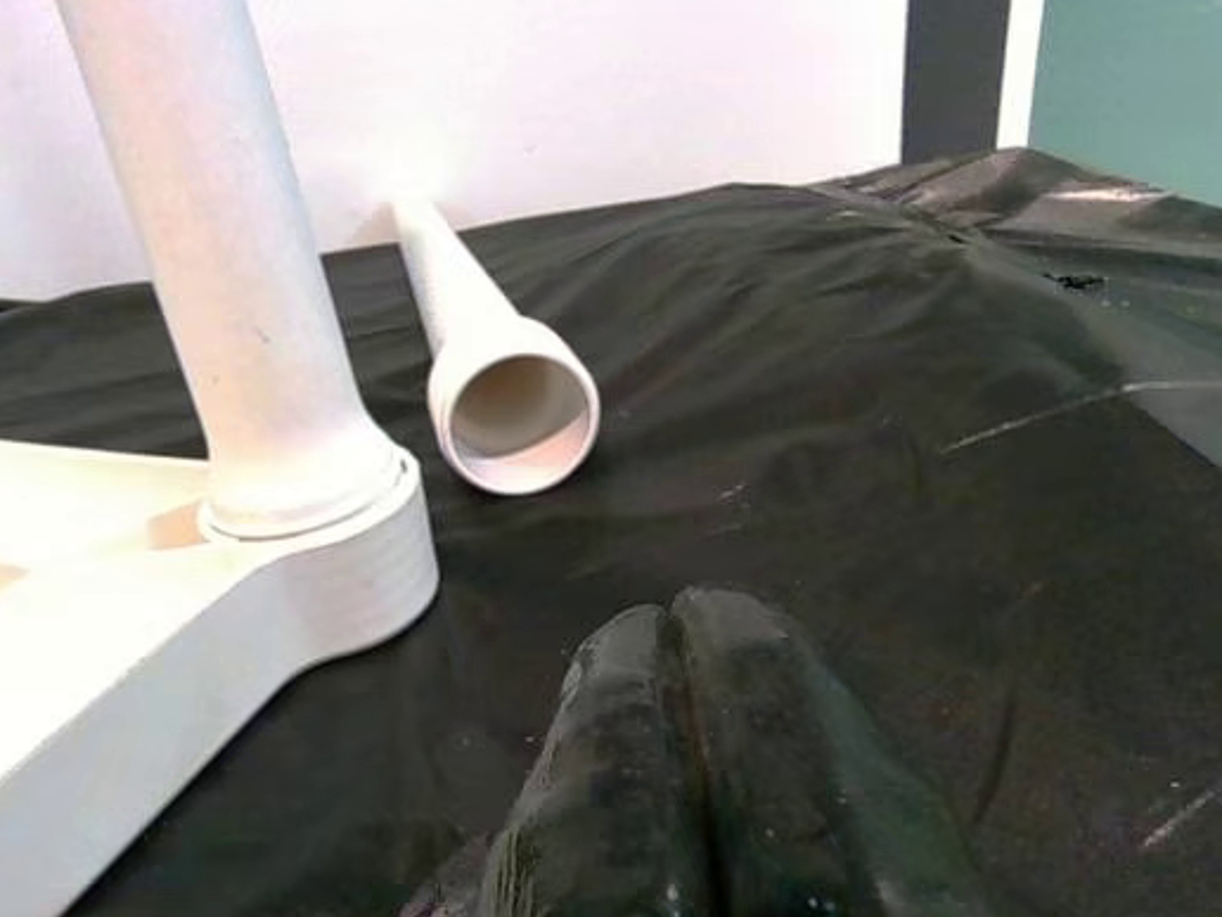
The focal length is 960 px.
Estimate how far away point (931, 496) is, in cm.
26.2
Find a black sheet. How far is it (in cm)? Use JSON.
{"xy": [1002, 413], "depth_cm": 29.0}
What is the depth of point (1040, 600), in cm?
22.4
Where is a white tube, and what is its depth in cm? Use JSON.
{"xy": [164, 43], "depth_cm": 17.1}
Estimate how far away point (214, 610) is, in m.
0.200
